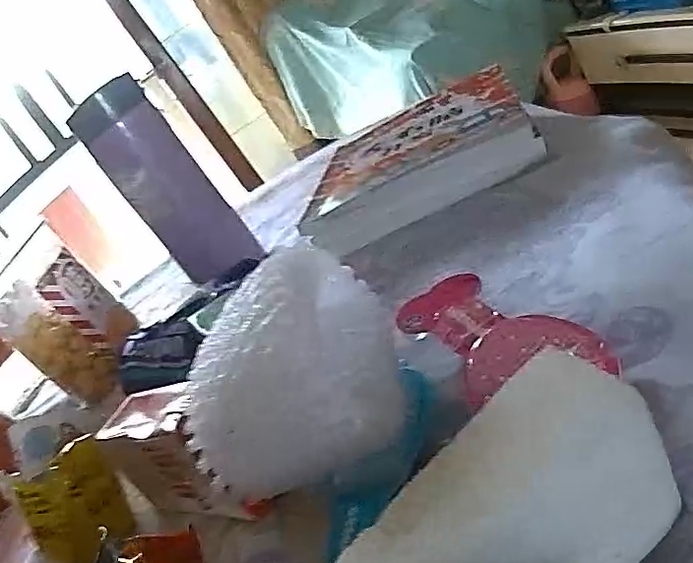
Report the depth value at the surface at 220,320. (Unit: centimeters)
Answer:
around 18.6 cm
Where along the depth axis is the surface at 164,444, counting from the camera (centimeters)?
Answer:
around 20.6 cm
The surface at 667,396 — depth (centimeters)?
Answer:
around 14.1 cm
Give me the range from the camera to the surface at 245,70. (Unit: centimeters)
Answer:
around 224.3 cm
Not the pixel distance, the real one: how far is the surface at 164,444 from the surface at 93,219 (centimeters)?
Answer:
around 322.5 cm
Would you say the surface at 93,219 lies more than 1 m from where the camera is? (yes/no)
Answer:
yes
